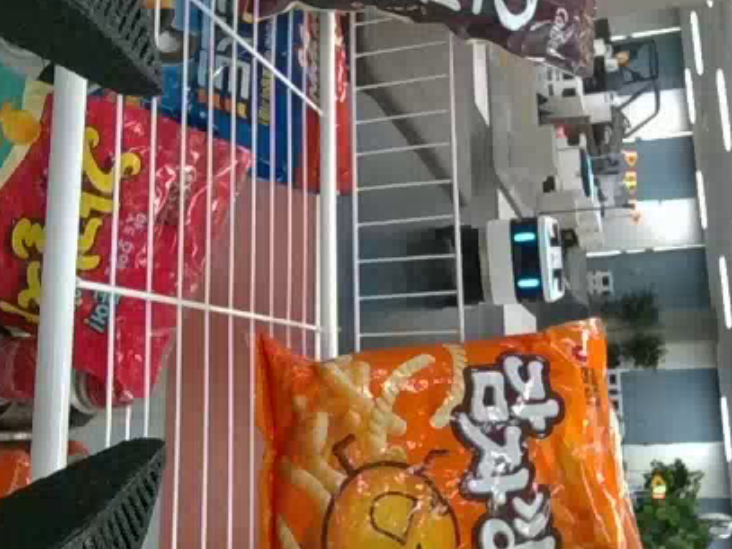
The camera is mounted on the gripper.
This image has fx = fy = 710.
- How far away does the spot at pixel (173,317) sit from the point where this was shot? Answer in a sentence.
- I'd say 504 mm.
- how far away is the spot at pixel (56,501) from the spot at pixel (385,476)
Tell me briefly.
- 285 mm or so.
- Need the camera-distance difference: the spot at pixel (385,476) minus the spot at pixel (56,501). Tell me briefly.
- 268 mm more distance.
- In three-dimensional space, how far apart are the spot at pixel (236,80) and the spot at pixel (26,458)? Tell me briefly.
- Roughly 274 mm.
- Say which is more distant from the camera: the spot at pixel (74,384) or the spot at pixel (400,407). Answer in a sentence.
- The more distant is the spot at pixel (74,384).
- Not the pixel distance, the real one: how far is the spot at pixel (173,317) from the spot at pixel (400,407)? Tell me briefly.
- roughly 187 mm
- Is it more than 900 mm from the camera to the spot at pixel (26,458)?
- no
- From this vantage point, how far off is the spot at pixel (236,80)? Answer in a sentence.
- I'd estimate 504 mm.
